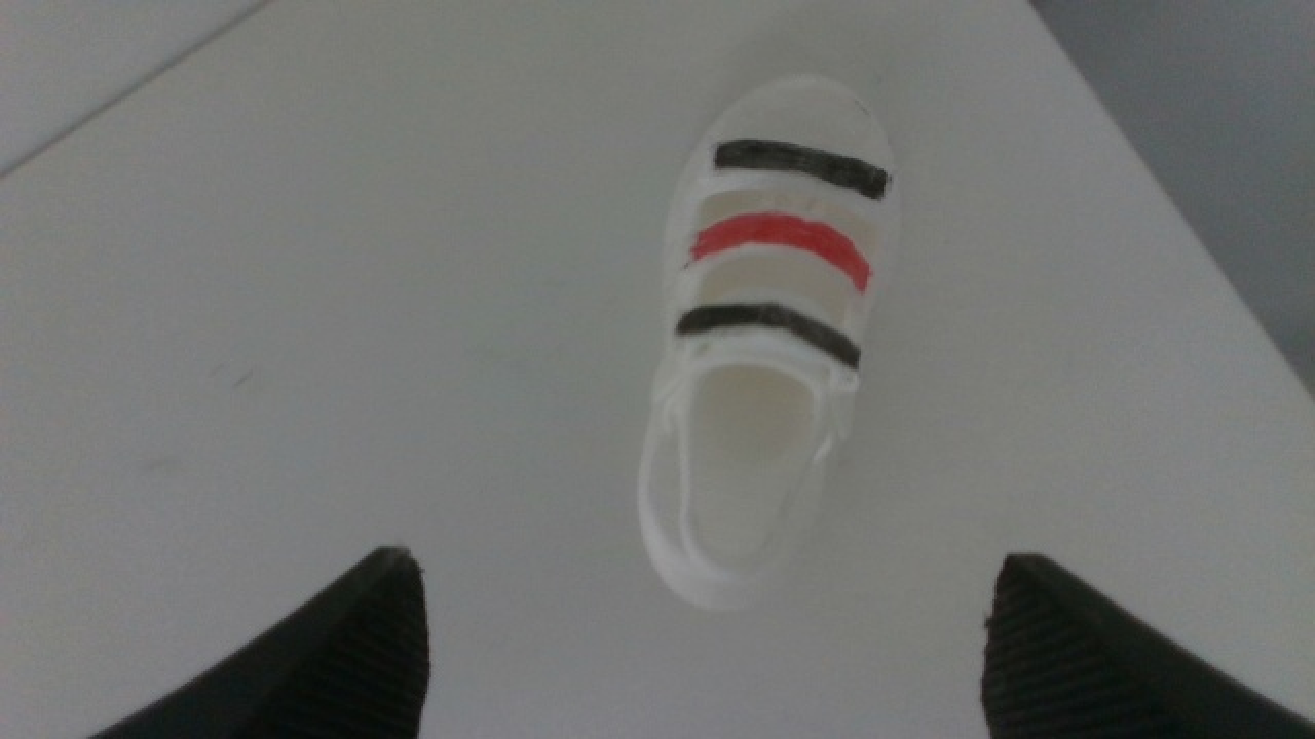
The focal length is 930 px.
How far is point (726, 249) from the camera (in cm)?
20.7
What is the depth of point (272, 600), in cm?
24.9
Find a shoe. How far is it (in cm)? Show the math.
Pixel: (761, 352)
Endpoints: (665, 322), (860, 363)
Apparent span = sqrt((860 - 665)**2 + (363 - 322)**2) = 199 px
Physical span ~ 4.5 cm
Distance = focal length * physical span / apparent span = 930 * 4.5 / 199 = 21.0 cm
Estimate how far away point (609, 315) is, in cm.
25.0
